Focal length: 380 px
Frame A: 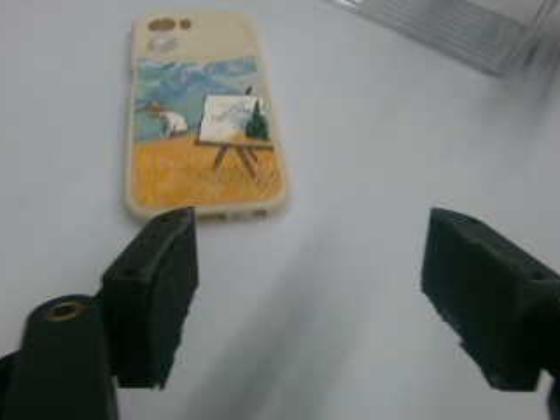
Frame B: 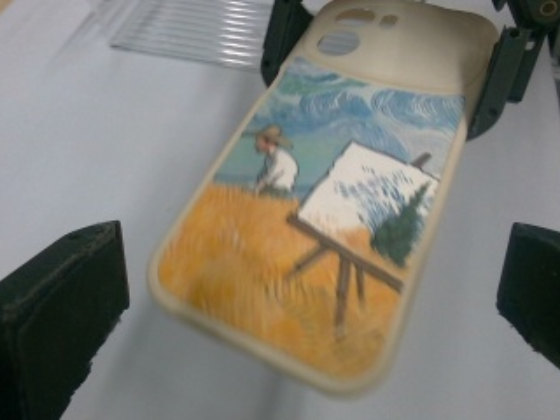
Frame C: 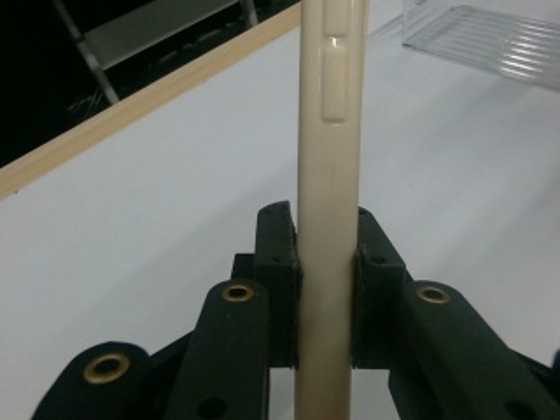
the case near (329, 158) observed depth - 77 millimeters.
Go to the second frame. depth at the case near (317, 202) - 133 millimeters.
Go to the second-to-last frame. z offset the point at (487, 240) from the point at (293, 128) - 94 millimeters.
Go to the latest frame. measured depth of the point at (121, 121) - 399 millimeters.
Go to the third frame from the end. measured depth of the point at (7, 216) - 183 millimeters.
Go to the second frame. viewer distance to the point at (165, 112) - 297 millimeters.
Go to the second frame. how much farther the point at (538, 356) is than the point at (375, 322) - 93 millimeters.
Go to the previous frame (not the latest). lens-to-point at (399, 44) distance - 163 millimeters.
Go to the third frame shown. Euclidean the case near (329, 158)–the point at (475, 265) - 166 millimeters.
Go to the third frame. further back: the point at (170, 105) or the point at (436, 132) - The point at (170, 105).
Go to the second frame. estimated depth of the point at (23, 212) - 254 millimeters.
